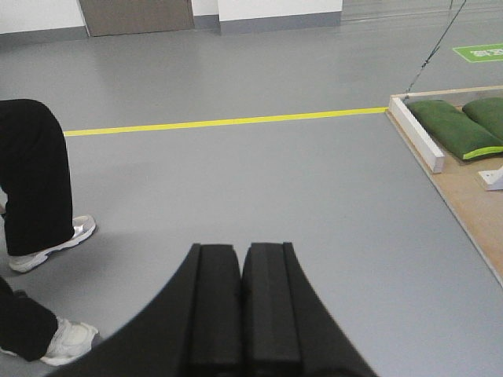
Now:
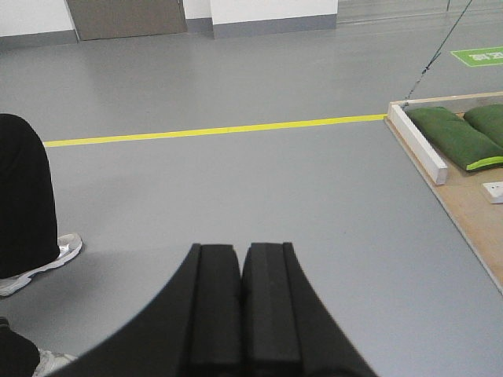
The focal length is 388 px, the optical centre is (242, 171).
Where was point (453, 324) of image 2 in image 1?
[445, 299]
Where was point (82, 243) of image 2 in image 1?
[96, 225]
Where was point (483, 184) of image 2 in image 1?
[479, 173]
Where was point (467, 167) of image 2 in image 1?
[463, 156]
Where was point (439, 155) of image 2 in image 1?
[437, 145]
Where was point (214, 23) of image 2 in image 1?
[221, 19]
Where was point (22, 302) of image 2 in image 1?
[40, 277]
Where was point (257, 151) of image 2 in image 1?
[262, 142]
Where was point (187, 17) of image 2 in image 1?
[195, 14]
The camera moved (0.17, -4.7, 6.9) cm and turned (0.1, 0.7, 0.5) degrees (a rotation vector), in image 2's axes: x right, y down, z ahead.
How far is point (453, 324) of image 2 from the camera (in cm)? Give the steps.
Same point in image 1: (445, 299)
Lens distortion: small
With the camera's turn undone = (445, 299) rotated by (-0.1, -0.7, -0.5) degrees = (440, 297)
Disparity in y = 297 - 324 = -27 px
Pixels from centre = 297 - 171 = 126 px
Depth = (focal length * move down - pixels from centre * move ahead) / disparity = (388 * (-4.7) - 126 * 6.9) / (-27) = (-1823.6 - 869.4) / (-27) = -2693 / (-27) = 99.7 cm
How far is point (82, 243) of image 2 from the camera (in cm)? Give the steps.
Same point in image 1: (96, 225)
Lens distortion: small
With the camera's turn undone = (96, 225) rotated by (-0.1, -0.7, -0.5) degrees = (91, 227)
Disparity in y = 227 - 243 = -16 px
Pixels from centre = 227 - 171 = 56 px
Depth = (focal length * move down - pixels from centre * move ahead) / disparity = (388 * (-4.7) - 56 * 6.9) / (-16) = (-1823.6 - 386.4) / (-16) = -2210 / (-16) = 138.1 cm
